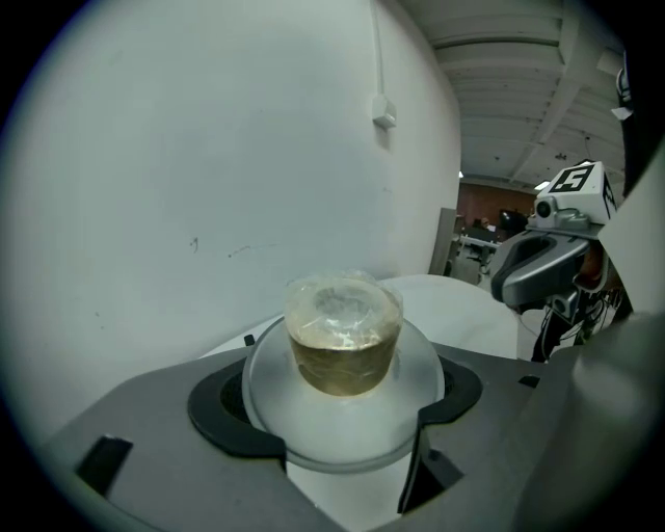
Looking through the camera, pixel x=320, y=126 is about 291 mm away.
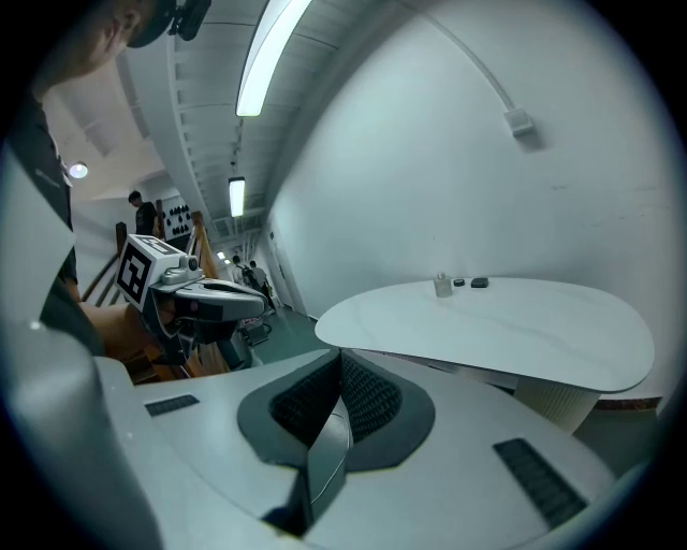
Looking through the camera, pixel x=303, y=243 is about 2035 mm away.
